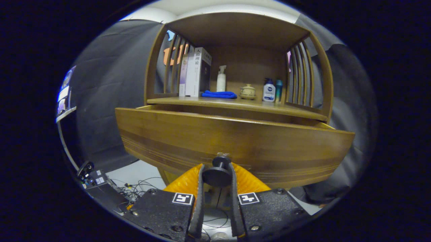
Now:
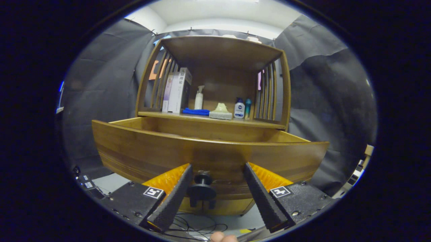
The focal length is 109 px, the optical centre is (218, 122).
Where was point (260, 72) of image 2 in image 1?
[290, 51]
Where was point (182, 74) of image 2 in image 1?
[197, 54]
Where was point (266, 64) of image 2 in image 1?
[295, 42]
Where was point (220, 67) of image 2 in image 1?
[242, 46]
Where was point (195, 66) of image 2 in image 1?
[212, 45]
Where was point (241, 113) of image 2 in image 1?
[272, 96]
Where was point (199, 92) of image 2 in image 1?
[221, 72]
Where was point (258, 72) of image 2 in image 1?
[287, 51]
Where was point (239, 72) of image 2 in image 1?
[265, 51]
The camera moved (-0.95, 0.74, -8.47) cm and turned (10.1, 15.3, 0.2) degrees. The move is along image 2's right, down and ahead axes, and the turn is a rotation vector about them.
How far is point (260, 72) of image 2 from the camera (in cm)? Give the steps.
In image 1: (290, 51)
Lens distortion: too large to triangulate
Depth ≈ 58.2 cm
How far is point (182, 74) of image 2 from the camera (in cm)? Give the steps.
In image 1: (197, 54)
Lens distortion: too large to triangulate
Depth ≈ 47.2 cm
